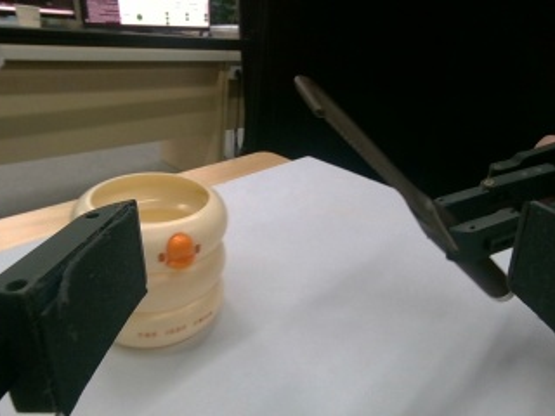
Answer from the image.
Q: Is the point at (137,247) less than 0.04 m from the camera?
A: No.
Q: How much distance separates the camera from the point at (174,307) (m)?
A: 0.255 m.
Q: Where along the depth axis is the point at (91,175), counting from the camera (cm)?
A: 208.9 cm.
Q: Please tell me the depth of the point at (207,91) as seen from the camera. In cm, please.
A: 184.7 cm.
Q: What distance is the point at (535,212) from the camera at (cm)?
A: 8.8 cm.
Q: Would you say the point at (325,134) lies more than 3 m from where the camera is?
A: No.
